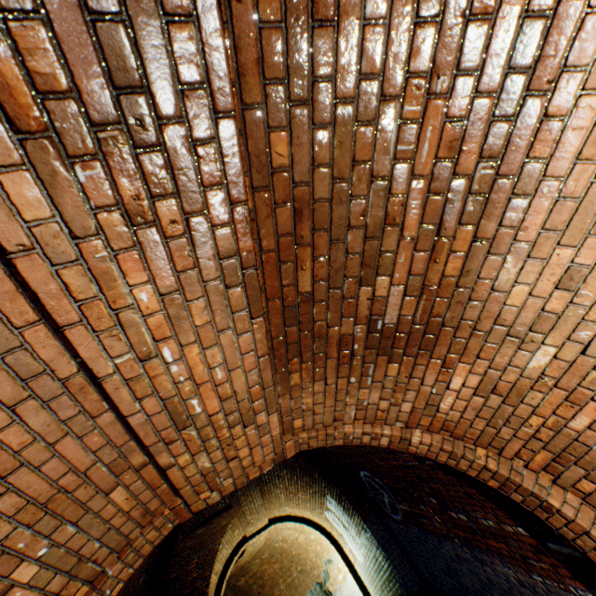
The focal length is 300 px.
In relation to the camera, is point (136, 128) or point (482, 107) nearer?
point (136, 128)

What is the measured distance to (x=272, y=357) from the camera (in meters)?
2.00

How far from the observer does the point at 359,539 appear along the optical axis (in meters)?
7.96

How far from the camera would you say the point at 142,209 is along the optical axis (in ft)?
3.43

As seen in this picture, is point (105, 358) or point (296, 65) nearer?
point (296, 65)

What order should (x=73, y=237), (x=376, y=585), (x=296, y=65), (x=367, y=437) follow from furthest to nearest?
(x=376, y=585) → (x=367, y=437) → (x=296, y=65) → (x=73, y=237)

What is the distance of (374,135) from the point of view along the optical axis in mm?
1281

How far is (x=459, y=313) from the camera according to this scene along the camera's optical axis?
1.84 meters

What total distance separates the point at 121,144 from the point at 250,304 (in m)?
0.84

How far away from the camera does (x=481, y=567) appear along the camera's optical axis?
376cm

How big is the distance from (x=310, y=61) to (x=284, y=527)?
14076 millimetres

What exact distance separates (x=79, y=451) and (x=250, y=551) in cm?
1295

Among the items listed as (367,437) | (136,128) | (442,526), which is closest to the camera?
(136,128)

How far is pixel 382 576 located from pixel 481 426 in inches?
308

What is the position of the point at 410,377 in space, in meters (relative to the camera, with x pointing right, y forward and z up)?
(0.86, 2.29, -0.61)

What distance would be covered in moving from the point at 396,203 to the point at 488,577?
493 centimetres

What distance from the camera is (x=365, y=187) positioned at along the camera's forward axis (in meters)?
1.42

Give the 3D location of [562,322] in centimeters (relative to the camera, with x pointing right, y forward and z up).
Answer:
(148, 167, -14)

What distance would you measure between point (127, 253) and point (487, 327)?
1.99m

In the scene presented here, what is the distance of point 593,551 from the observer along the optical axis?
2121 mm

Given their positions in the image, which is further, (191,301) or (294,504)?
(294,504)

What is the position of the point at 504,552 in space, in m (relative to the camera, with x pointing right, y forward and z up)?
(2.28, 3.29, -2.82)

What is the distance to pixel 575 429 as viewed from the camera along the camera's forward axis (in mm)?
1988
